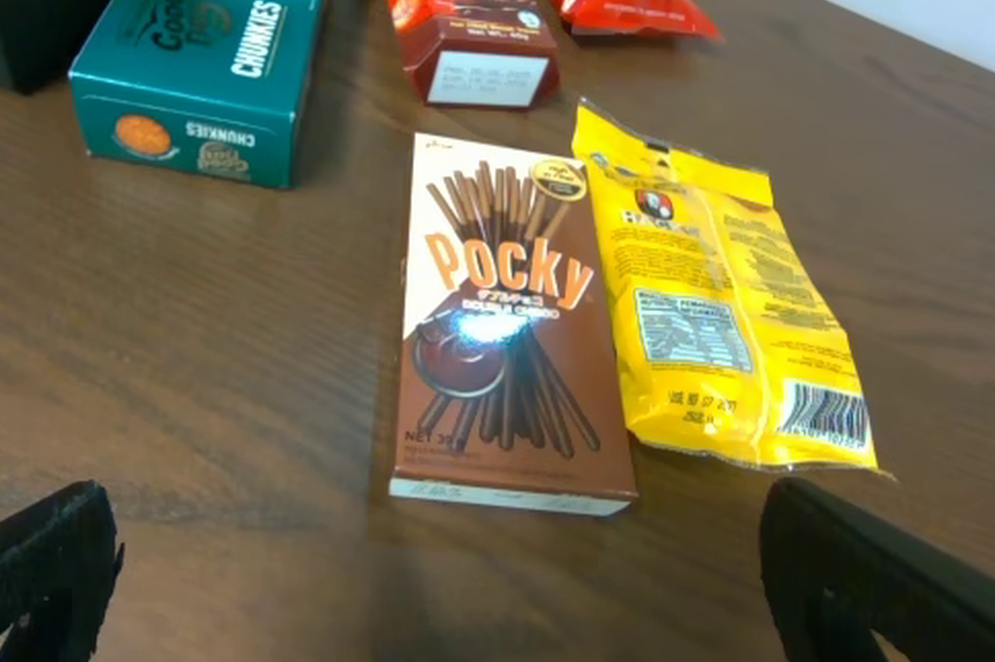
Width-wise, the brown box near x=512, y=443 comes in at 73 mm.
